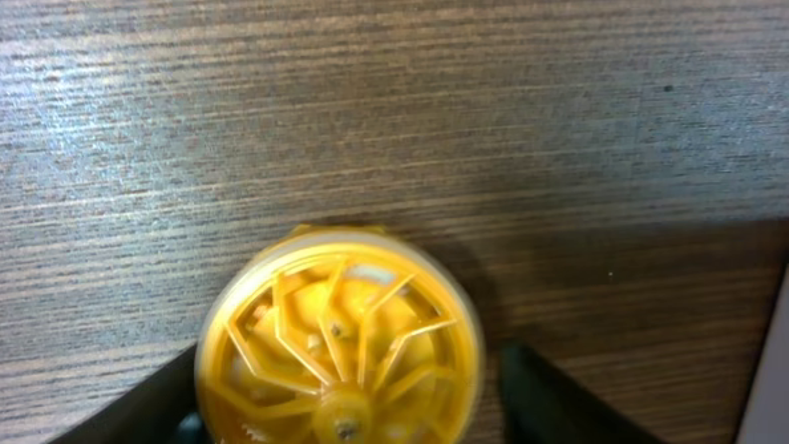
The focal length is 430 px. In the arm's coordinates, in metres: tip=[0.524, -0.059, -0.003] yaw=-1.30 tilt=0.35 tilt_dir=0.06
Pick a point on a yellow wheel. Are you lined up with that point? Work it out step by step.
Yellow wheel: at (336, 318)
Spot straight below the gripper: (360, 358)
Offset right in the image ≈ -0.005 m
Offset up in the image ≈ 0.015 m
Image right, in the arm's axes = (cos(yaw), sin(yaw)) = (cos(-1.30), sin(-1.30)) = (0.267, -0.964)
Image up, in the arm's axes = (-sin(yaw), cos(yaw)) = (0.964, 0.267)
Move = offset right × image right + offset up × image up = -0.005 × (0.267, -0.964) + 0.015 × (0.964, 0.267) = (0.013, 0.009) m
Goal = tip + move = (0.524, -0.059) + (0.013, 0.009) = (0.537, -0.050) m
Length of the move = √(0.013² + 0.009²) = 0.016 m
Lined up (within 0.02 m)? 0.016 < 0.02, so yes
